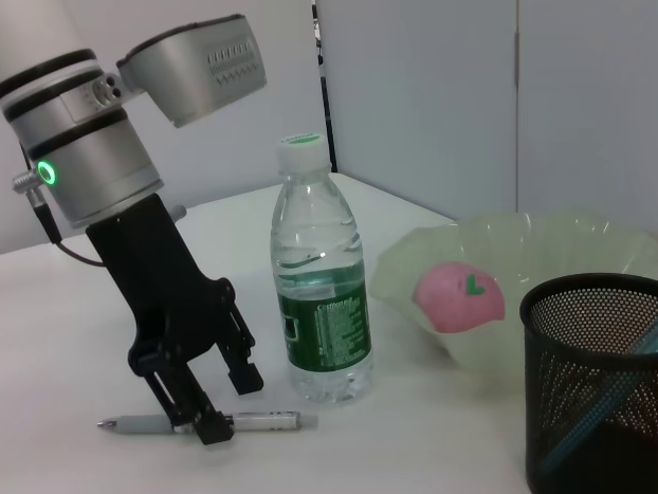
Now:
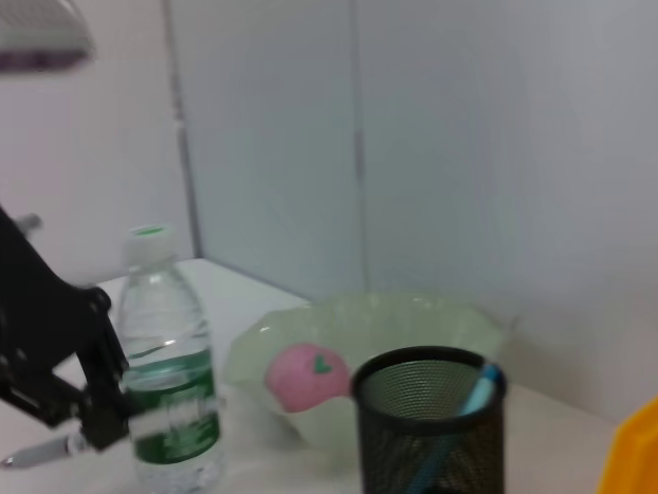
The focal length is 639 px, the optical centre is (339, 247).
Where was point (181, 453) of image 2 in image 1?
[335, 362]
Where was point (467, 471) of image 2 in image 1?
[651, 410]
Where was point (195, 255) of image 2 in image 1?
[332, 169]
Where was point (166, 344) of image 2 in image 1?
[320, 256]
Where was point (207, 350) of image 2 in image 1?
[360, 264]
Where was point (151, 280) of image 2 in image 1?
[307, 190]
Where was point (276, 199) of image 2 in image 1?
[423, 111]
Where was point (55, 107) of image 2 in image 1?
[205, 17]
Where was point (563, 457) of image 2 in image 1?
out of view
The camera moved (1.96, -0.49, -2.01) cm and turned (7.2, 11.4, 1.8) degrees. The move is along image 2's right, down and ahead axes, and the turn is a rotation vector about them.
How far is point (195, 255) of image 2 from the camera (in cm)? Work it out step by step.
Match in image 1: (332, 169)
Lens distortion: small
Without the rotation = (332, 169) rotated by (-7.2, -11.4, -1.8) degrees = (202, 251)
Parallax in x = 202 - 195 = 7 px, too small to triangulate
Depth by eye ~ 99.4 cm
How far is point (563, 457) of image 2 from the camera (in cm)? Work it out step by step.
Match in image 1: out of view, so can't triangulate
Depth by eye ~ 44.5 cm
